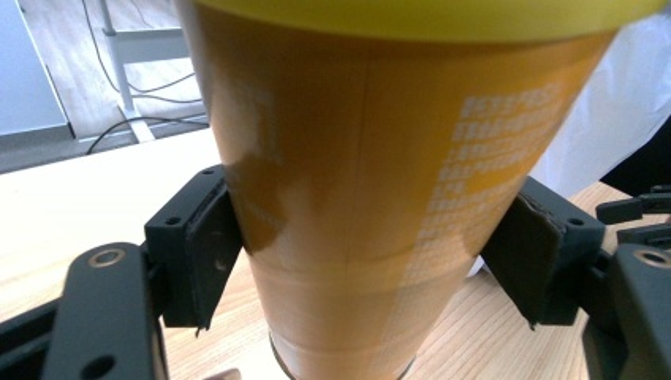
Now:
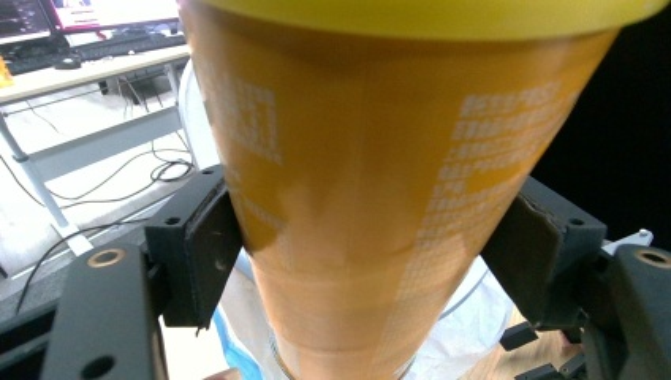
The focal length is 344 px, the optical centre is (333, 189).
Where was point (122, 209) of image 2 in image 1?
[182, 110]
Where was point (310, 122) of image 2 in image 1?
moved
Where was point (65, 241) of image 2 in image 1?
[128, 122]
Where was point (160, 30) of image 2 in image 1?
out of view
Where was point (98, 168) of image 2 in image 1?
[168, 72]
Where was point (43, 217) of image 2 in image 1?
[113, 98]
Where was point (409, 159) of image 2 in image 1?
moved
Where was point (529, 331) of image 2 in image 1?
[626, 219]
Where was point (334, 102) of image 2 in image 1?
moved
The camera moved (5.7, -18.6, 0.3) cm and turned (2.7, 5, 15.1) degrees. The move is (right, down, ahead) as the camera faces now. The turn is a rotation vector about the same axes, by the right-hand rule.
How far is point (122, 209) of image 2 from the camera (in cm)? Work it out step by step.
In image 1: (182, 110)
Lens distortion: small
Without the rotation = (182, 110) rotated by (-2.7, -5, -15.1) degrees = (132, 171)
Parallax in y = 171 − 209 = -38 px
Pixels from centre = 171 − 189 = -18 px
Depth = (focal length × move down − pixels from centre × move ahead) ÷ parallax = (344 × (-18.6) − (-18) × 0.3) ÷ (-38) = (-6398.4 − (-5.4)) ÷ (-38) = -6393 ÷ (-38) = 168.2 cm
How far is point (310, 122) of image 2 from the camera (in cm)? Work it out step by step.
In image 1: it moved, so can't triangulate
Estimated depth ≈ 4.7 cm
